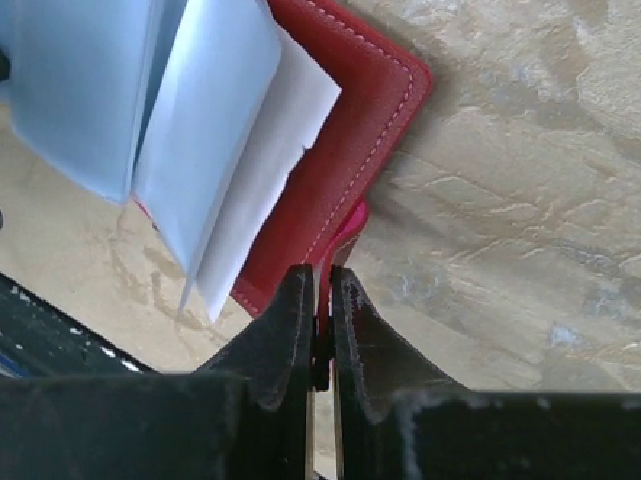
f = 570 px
Q: Of the two, the surface at <443, 5> and the surface at <444, 254>, which is closest to the camera? Answer in a sentence.
A: When the surface at <443, 5> and the surface at <444, 254> are compared by distance to the camera, the closer is the surface at <443, 5>.
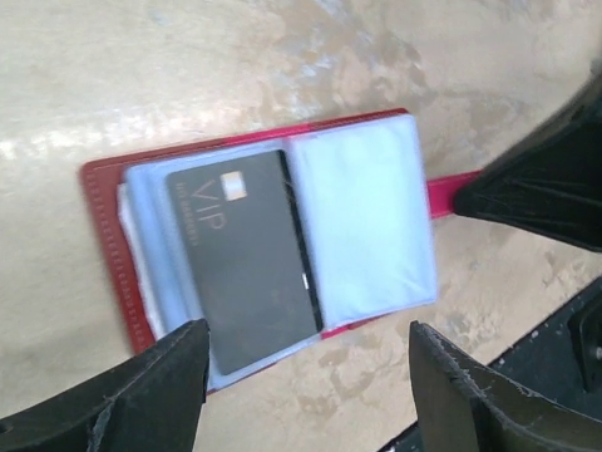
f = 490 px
Q: Of the two, the surface at <454, 15> and the surface at <137, 50>, which is closest to the camera? Answer in a sentence.
A: When the surface at <454, 15> and the surface at <137, 50> are compared by distance to the camera, the closer is the surface at <137, 50>.
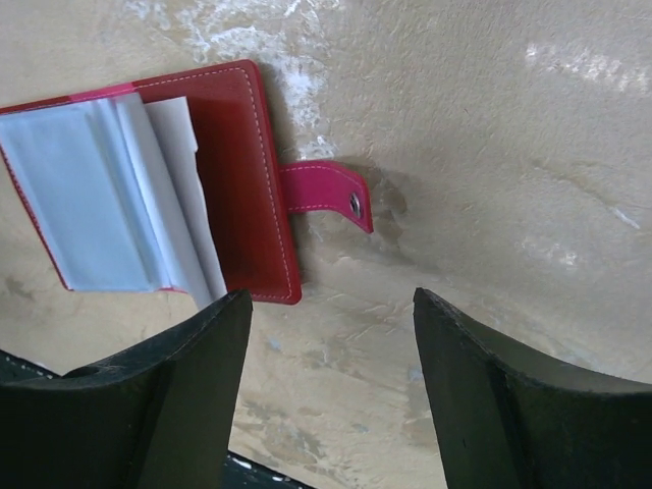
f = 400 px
Q: Of the two, the surface at <256, 271> and the surface at <354, 24>, which is closest to the camera? Answer in a sentence.
A: When the surface at <256, 271> and the surface at <354, 24> are compared by distance to the camera, the closer is the surface at <354, 24>.
